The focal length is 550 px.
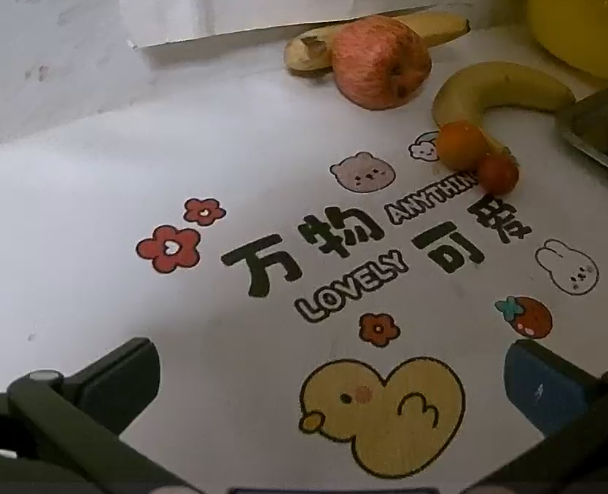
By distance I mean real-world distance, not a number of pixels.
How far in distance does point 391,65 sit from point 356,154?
0.215 ft

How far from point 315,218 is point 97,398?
19.7 centimetres

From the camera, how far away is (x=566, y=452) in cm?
6.7

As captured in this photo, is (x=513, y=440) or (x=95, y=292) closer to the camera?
(x=513, y=440)

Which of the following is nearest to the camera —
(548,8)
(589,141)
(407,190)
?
(407,190)

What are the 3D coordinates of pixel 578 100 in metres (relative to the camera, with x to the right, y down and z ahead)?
(0.252, -0.132, 0.438)

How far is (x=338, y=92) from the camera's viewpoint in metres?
0.38

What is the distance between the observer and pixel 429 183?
322 millimetres

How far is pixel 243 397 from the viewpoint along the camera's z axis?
213mm

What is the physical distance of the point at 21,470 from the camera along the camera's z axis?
0.06 m

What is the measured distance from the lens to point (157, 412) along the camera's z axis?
203 millimetres

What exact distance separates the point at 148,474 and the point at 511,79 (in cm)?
39.9

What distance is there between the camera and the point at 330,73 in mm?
397

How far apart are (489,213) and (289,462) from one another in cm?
19.2

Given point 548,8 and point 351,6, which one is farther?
point 548,8

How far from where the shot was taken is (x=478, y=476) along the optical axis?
0.20 m

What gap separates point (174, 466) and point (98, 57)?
0.798ft

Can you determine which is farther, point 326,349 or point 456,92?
point 456,92

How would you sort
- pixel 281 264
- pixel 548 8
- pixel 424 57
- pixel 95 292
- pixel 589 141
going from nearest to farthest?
pixel 95 292, pixel 281 264, pixel 424 57, pixel 589 141, pixel 548 8

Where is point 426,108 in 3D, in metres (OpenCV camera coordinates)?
(0.091, -0.103, 0.384)

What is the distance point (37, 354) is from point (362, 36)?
0.27 metres

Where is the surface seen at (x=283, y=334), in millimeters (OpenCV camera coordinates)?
(-9, 39, 236)

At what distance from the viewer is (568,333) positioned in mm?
253
